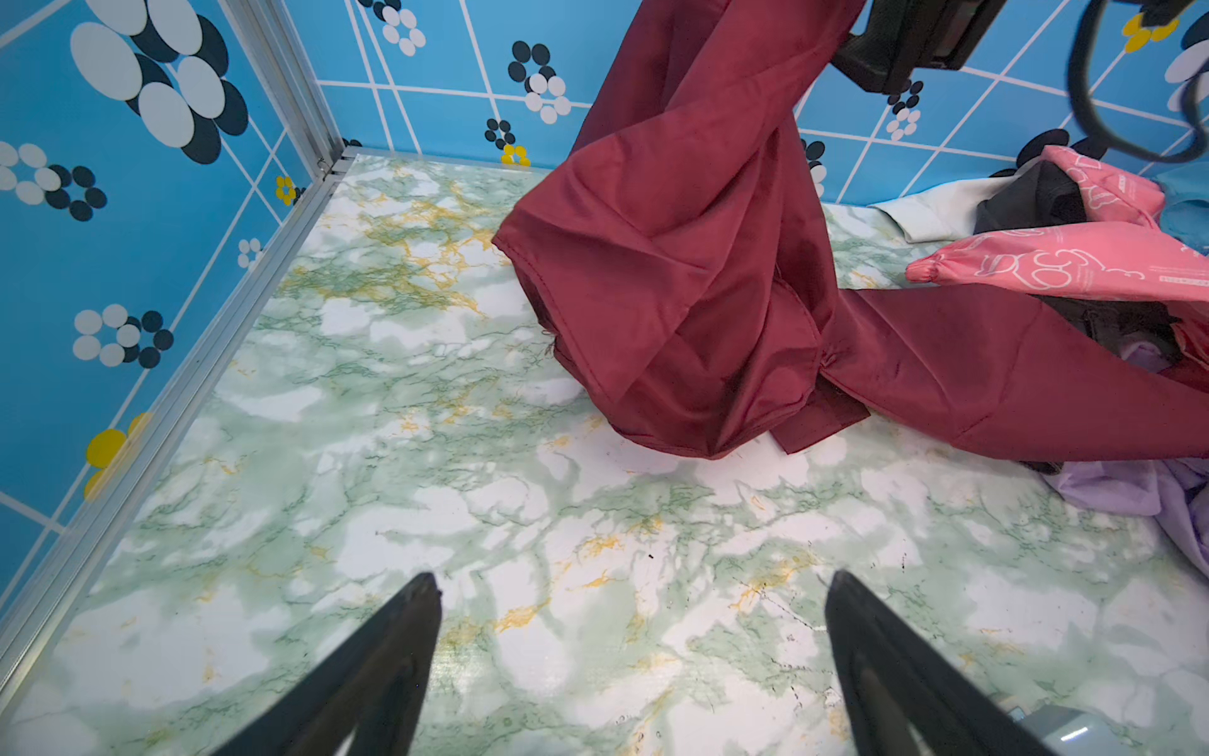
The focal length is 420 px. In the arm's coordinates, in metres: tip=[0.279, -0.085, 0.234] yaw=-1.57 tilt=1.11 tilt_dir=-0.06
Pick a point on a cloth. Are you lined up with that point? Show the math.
Cloth: pixel (687, 263)
Spot straight below the gripper: (577, 661)
Offset right in the picture ≈ 0.034 m
Offset up in the picture ≈ 0.135 m
Picture right, in the arm's axes = (cos(yaw), sin(yaw)) = (cos(-1.57), sin(-1.57)) = (0.001, -1.000)
Picture up, in the arm's axes = (-sin(yaw), cos(yaw)) = (1.000, 0.001)
Move = offset right · picture right + offset up · picture up = 0.034 · (0.001, -1.000) + 0.135 · (1.000, 0.001) = (0.135, -0.034) m
Goal = tip + move = (0.279, -0.085) + (0.135, -0.034) = (0.414, -0.119) m
Distance to move = √(0.135² + (-0.034)²) = 0.139 m
Lined up (within 0.02 m)? 0.139 ≥ 0.02, so no
